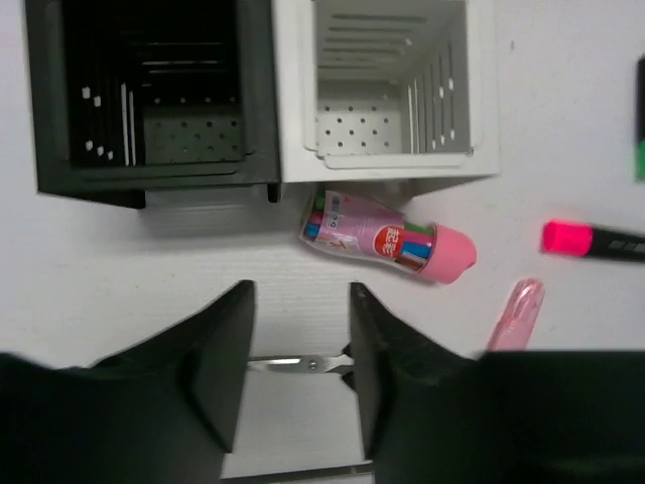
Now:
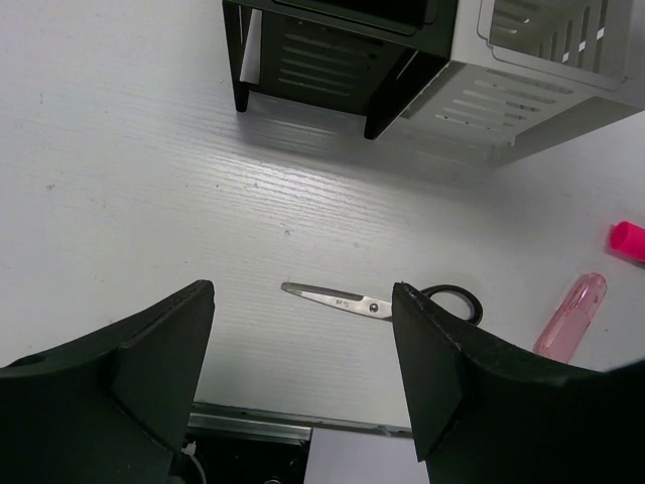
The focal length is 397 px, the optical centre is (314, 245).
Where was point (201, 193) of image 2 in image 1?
[124, 296]
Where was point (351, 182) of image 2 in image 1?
[266, 249]
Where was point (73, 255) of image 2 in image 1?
hidden
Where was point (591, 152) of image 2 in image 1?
[508, 155]
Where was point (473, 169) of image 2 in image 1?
[387, 205]
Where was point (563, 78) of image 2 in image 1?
[406, 168]
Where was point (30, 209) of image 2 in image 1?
out of view
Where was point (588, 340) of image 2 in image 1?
[535, 342]
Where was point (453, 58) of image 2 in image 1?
[284, 181]
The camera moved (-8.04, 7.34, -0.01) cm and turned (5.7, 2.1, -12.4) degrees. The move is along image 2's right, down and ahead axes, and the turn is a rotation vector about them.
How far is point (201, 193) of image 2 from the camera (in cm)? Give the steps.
Same point in image 1: (124, 296)
Lens distortion: small
Without the rotation = (124, 296) rotated by (-5.7, -2.1, 12.4) degrees = (92, 293)
Parallax in x = 92 - 201 = -109 px
Pixels from centre = 92 - 314 = -222 px
Depth = (focal length · move right - pixels from centre · move ahead) / parallax = (397 · (-8.04) - (-222) · (-0.01)) / (-109) = (-3191.88 - 2.22) / (-109) = -3194.1 / (-109) = 29.3 cm
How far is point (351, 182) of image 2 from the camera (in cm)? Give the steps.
Same point in image 1: (266, 249)
Lens distortion: small
Without the rotation = (266, 249) rotated by (-5.7, -2.1, 12.4) degrees = (247, 276)
Parallax in x = 247 - 351 = -104 px
Pixels from centre = 247 - 314 = -67 px
Depth = (focal length · move right - pixels from centre · move ahead) / parallax = (397 · (-8.04) - (-67) · (-0.01)) / (-104) = (-3191.88 - 0.67) / (-104) = -3192.55 / (-104) = 30.7 cm
